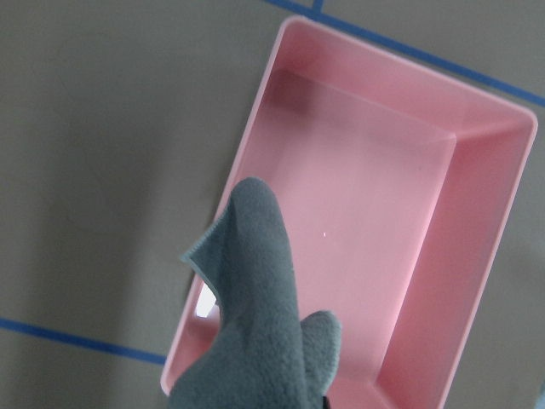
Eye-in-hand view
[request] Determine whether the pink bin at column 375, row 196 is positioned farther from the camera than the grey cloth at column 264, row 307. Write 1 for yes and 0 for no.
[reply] 1
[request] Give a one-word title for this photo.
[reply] Tidying
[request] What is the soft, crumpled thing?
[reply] A piece of cloth
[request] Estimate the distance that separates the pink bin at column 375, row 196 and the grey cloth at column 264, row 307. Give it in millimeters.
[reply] 285
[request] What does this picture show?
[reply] A dark grey-blue cloth hangs over the edge of a pink bin on a grey surface marked with blue lines.
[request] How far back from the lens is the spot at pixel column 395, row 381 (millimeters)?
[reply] 415
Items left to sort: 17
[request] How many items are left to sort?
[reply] There are 17 items left to sort.
